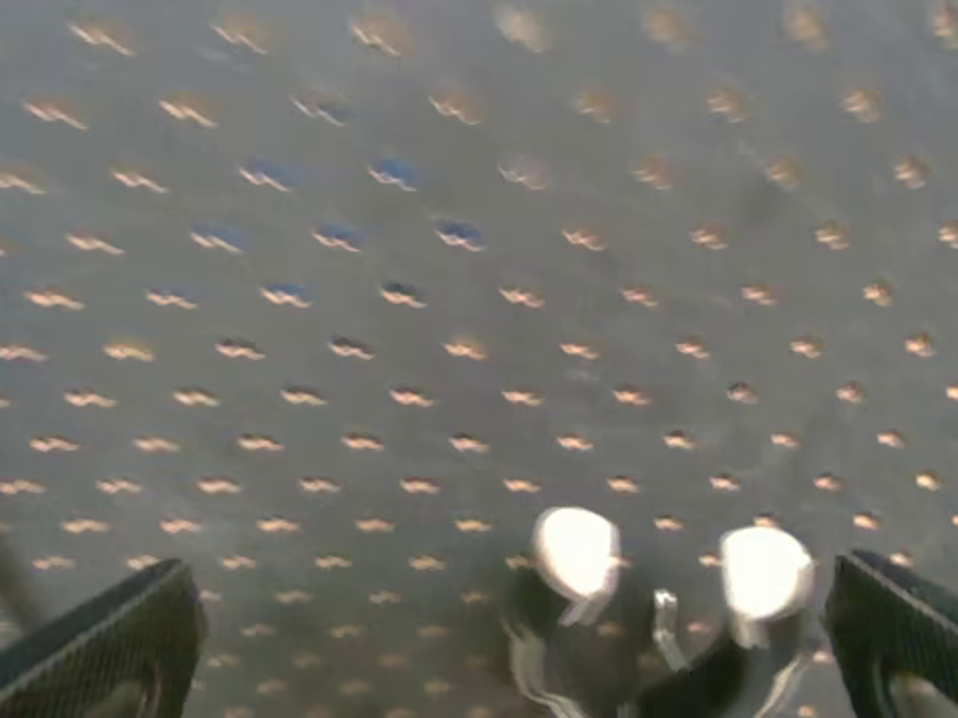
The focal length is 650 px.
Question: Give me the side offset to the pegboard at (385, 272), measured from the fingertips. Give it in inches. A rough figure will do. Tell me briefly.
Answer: Close to 1 inch left.

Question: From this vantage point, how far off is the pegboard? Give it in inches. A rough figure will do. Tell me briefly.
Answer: Close to 6 inches.

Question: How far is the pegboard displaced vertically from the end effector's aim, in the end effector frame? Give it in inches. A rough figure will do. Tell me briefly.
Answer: It's 1 inch up.

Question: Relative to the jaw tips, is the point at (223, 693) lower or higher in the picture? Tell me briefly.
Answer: In the picture, the point at (223, 693) appears lower than the jaw tips.

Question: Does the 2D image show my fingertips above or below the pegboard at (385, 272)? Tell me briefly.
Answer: The fingertips appear below the pegboard at (385, 272) in the 2D image.

